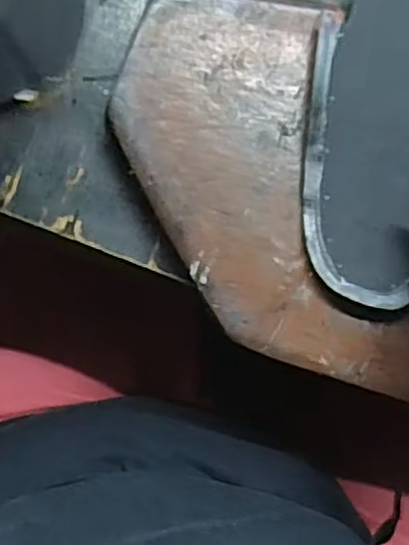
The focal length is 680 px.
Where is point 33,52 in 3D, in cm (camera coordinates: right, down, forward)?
(-8.3, -10.6, 33.9)

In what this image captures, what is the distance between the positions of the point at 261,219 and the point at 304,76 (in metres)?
0.075

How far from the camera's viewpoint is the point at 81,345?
0.480 meters

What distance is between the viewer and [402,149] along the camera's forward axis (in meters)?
0.343

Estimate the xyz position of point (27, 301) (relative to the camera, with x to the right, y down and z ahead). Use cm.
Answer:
(-12.4, 2.1, 48.4)

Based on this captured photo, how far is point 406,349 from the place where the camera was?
13.22 inches

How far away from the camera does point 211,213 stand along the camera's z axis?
330 millimetres

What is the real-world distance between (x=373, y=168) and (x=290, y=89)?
0.057 metres

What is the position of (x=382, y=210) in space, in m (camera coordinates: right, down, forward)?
(0.089, -0.030, 0.340)

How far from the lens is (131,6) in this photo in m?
0.350

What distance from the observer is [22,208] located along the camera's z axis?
33.6 centimetres

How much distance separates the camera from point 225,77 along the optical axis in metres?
0.337

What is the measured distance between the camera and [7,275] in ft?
1.590

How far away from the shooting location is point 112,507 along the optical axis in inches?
11.49

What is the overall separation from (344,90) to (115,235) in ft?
0.439
